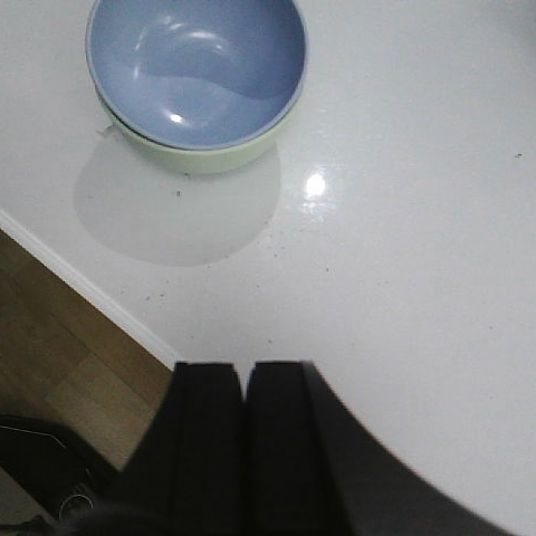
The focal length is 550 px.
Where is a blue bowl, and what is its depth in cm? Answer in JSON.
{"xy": [201, 75], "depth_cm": 39.1}
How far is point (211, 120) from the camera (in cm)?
38.5
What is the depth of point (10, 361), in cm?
113.3
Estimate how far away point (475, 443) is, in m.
0.313
